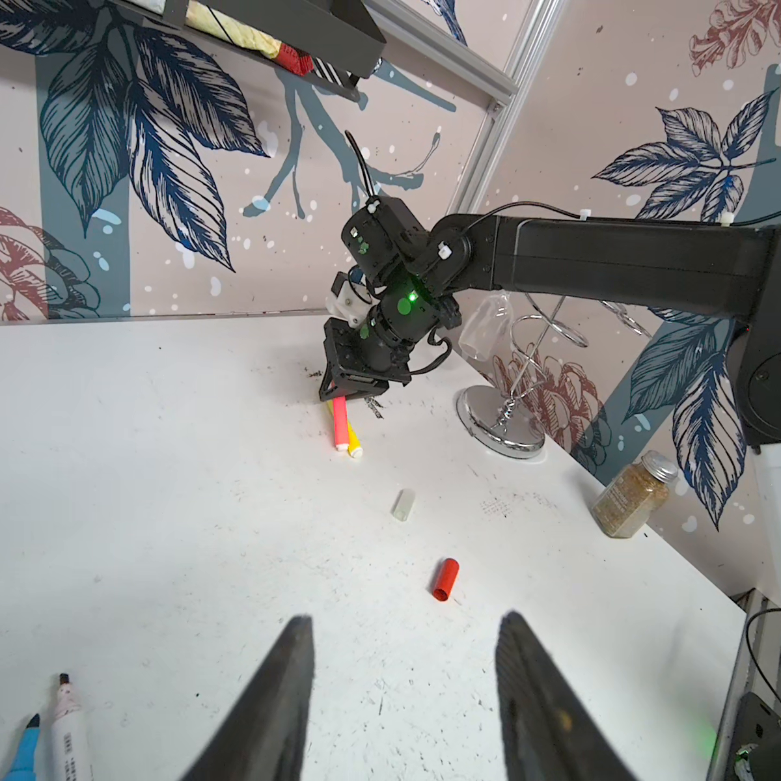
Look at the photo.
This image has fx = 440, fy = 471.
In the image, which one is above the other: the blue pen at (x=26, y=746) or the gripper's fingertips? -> The gripper's fingertips appear above the blue pen at (x=26, y=746) in the image.
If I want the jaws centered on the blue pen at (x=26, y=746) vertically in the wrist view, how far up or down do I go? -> Offset is 18.1 centimeters down.
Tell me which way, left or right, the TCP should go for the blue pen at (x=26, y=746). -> Left, no doubt.
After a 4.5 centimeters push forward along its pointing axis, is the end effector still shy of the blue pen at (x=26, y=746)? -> yes
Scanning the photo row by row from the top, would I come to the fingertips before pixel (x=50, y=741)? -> Yes.
